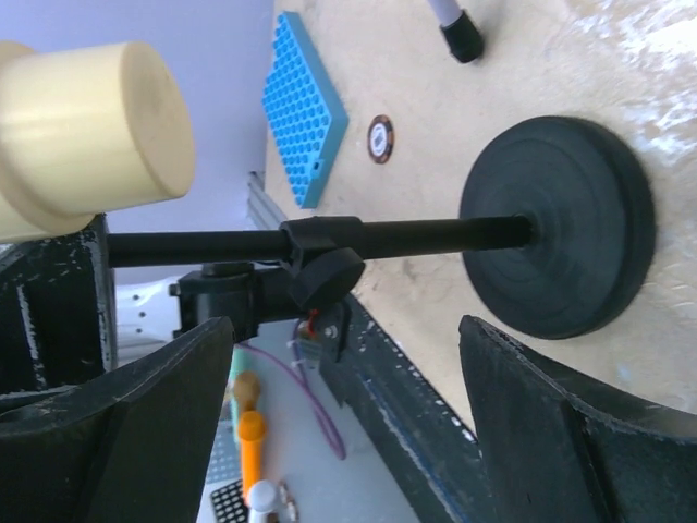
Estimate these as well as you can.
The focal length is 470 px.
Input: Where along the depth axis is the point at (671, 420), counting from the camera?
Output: I'd say 69 millimeters.
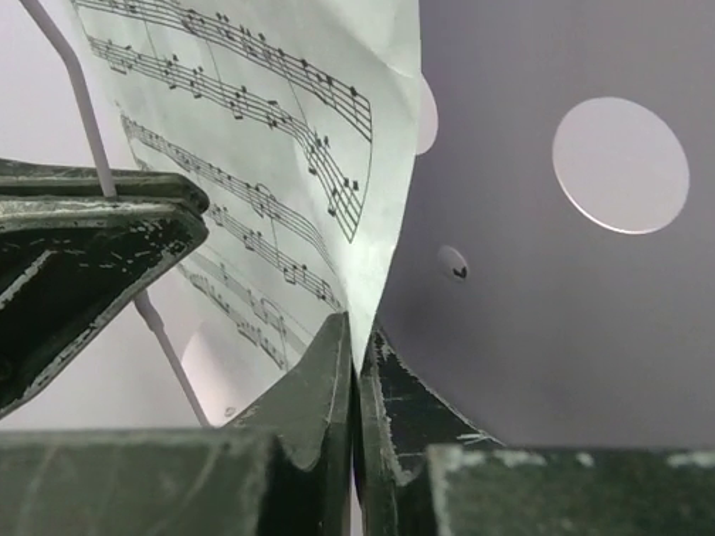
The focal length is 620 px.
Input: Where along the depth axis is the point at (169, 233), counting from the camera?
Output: I'd say 159 millimeters.
